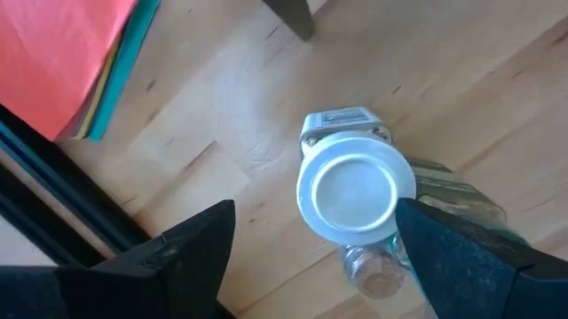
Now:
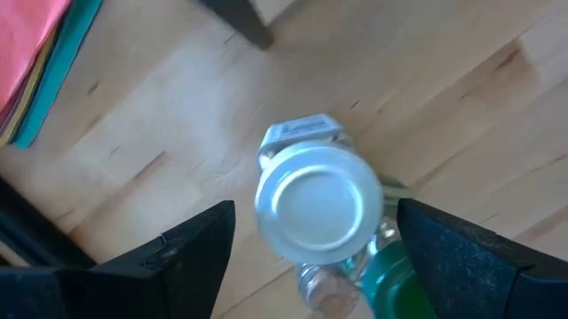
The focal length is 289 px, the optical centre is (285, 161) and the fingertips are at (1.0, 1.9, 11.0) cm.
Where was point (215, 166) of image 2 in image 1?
[261, 153]
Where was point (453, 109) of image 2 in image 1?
[503, 90]
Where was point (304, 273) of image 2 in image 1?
[349, 254]
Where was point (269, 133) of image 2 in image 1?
[308, 121]
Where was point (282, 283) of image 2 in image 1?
[327, 265]
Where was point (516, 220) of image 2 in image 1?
[562, 209]
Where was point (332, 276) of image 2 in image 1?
[377, 256]
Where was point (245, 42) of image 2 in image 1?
[288, 34]
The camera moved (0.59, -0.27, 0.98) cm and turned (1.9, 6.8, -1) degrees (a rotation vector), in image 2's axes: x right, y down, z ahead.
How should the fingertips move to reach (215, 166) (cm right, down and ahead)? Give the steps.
Match in image 1: (261, 153)
Lens distortion: small, but the point shifts too little to triangulate reliably
Depth ≈ 20.7 cm
Right of the camera = (x - centre x) · depth / focal length = (215 - 285) · 20.7 / 289 = -5.0 cm
Down from the camera = (y - centre y) · depth / focal length = (166 - 161) · 20.7 / 289 = 0.4 cm
Offset = (right, down, depth) - fingertips = (-5.0, 0.4, 20.7) - (1.0, 1.9, 11.0) = (-6.0, -1.5, 9.7) cm
Between the fingers? no
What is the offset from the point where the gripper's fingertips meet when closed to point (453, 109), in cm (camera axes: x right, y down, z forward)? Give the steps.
Match in image 1: (503, 90)
Lens distortion: small
With the camera's turn undone = (503, 90) rotated by (-1.9, -6.8, 1) degrees = (453, 108)
Parallax in y = 108 - 109 = -1 px, too small to triangulate
Depth ≈ 19.6 cm
Right of the camera = (x - centre x) · depth / focal length = (453 - 285) · 19.6 / 289 = 11.4 cm
Down from the camera = (y - centre y) · depth / focal length = (109 - 161) · 19.6 / 289 = -3.5 cm
Offset = (right, down, depth) - fingertips = (11.4, -3.5, 19.6) - (1.0, 1.9, 11.0) = (10.4, -5.4, 8.6) cm
Between the fingers? no
